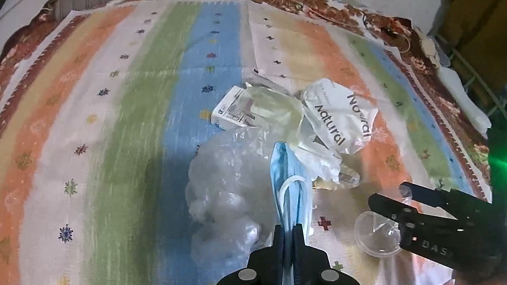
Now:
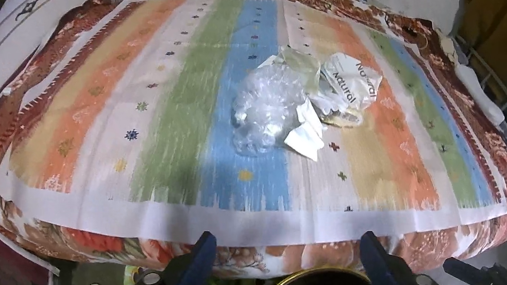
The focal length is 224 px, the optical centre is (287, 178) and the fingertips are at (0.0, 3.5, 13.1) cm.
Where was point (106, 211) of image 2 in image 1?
out of view
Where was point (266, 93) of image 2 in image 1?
[232, 177]
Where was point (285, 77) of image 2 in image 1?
[257, 147]
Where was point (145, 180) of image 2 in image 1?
out of view
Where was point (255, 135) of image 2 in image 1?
[222, 245]
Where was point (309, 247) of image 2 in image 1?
out of view
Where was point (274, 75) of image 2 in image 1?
[243, 145]
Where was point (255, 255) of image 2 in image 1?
out of view
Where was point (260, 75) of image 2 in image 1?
[224, 148]
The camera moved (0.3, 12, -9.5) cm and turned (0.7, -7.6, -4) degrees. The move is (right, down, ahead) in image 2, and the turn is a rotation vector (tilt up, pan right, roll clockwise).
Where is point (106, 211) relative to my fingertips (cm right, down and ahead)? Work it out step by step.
In image 1: out of view, so can't triangulate
Depth ≈ 22.2 cm
Right of the camera ≈ -24.1 cm
Down from the camera ≈ 4.4 cm
From the fingertips = (right, down, depth) − fingertips = (-24.1, 4.4, 22.2) − (0.0, 3.5, 13.1) = (-24.1, 0.9, 9.1) cm
If I closed now, would that point be between the fingertips? no
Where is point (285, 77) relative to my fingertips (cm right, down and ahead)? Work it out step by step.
In image 1: (257, 147)
Lens distortion: too large to triangulate
Depth ≈ 30.5 cm
Right of the camera ≈ -0.3 cm
Down from the camera ≈ -14.9 cm
From the fingertips = (right, down, depth) − fingertips = (-0.3, -14.9, 30.5) − (0.0, 3.5, 13.1) = (-0.3, -18.4, 17.4) cm
If I closed now, would that point be between the fingertips? no
